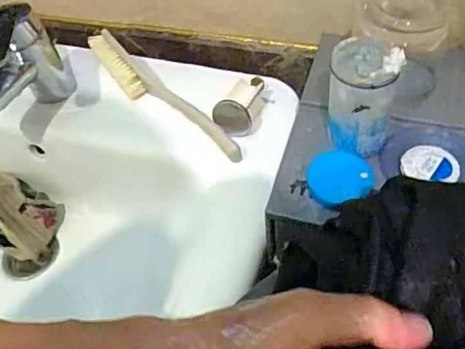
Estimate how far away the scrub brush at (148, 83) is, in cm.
52.4
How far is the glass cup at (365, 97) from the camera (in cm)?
39.5
